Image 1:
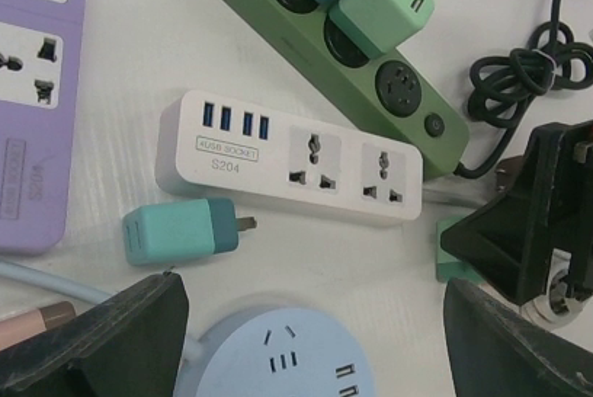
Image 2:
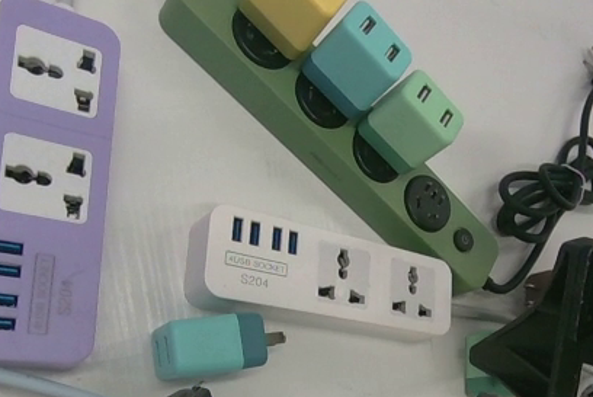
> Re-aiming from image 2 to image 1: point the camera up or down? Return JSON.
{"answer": "down"}
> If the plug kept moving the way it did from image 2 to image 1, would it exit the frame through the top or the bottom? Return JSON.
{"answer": "the top"}
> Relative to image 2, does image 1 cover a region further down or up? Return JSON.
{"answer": "down"}
